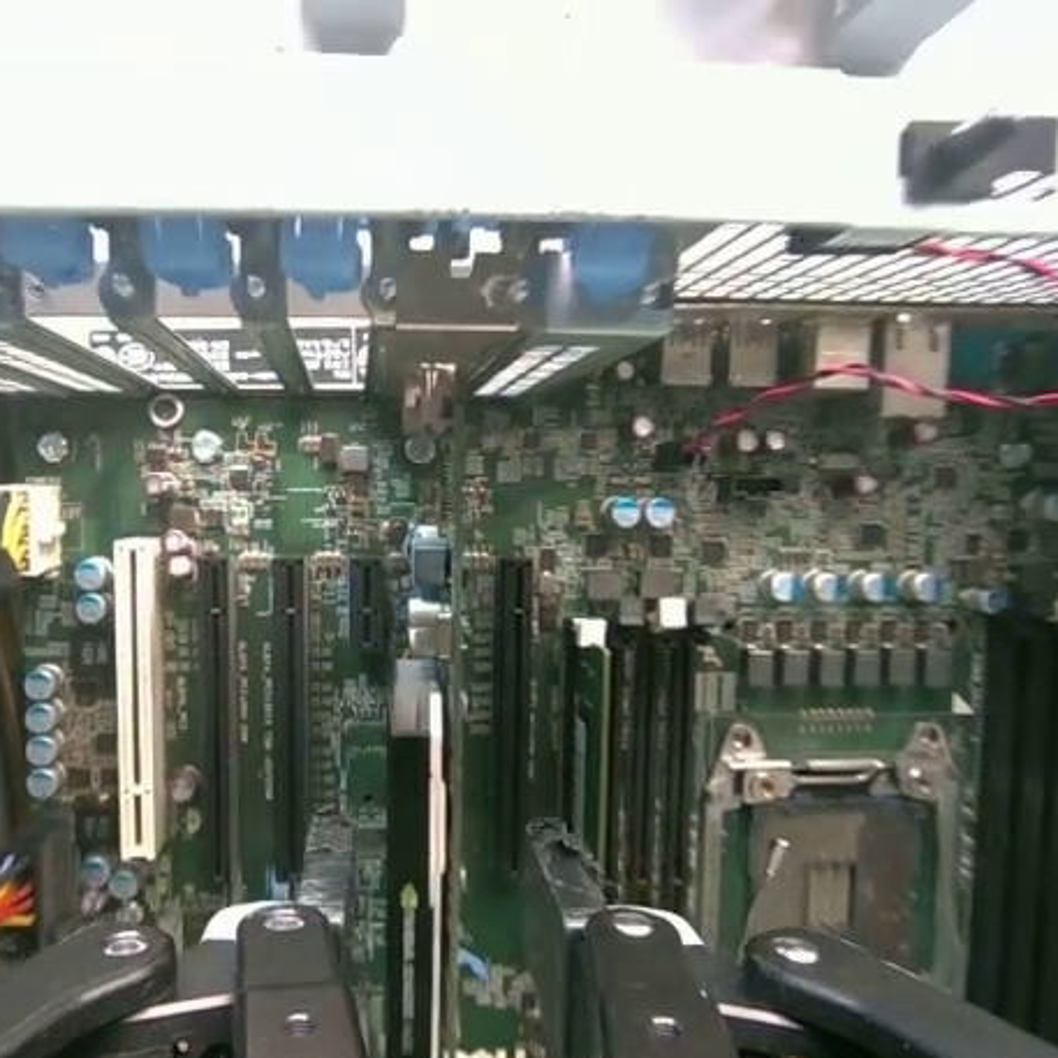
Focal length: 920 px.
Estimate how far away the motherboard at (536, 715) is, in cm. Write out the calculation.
Actual span ≈ 27.3 cm
Endpoints: (33, 772), (988, 665)
Span in pixels = √((988 - 33)² + (772 - 665)²) = 961 px
Distance from the camera = focal length · actual span / span in pixels = 920 · 27.3 / 961 = 26.1 cm
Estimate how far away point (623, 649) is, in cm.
25.2
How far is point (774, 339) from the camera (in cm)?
23.7
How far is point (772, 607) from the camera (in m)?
0.259
